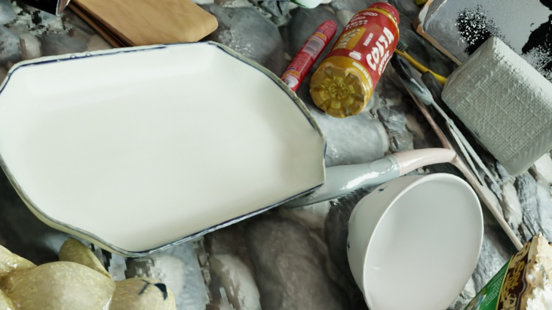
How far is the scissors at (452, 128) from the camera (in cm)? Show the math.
Edge pixels: (395, 56), (500, 193)
Real size parallel to the image plane ≈ 17.7 cm
Size in the image = √((500 − 395)² + (193 − 56)²) = 173 px
Focal length ≈ 690 px
Distance from the camera = focal length × real size / size in the image = 690 × 17.7 / 173 = 70.6 cm
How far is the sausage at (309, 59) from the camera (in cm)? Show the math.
Edge pixels: (331, 20), (287, 86)
Real size parallel to the image plane ≈ 7.8 cm
Size in the image = √((331 − 287)² + (86 − 20)²) = 79 px
Distance from the camera = focal length × real size / size in the image = 690 × 7.8 / 79 = 68.1 cm
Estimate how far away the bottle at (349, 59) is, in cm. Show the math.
Edge pixels: (394, 7), (324, 112)
Real size parallel to the image plane ≈ 12.8 cm
Size in the image = √((394 − 324)² + (112 − 7)²) = 126 px
Distance from the camera = focal length × real size / size in the image = 690 × 12.8 / 126 = 70.1 cm
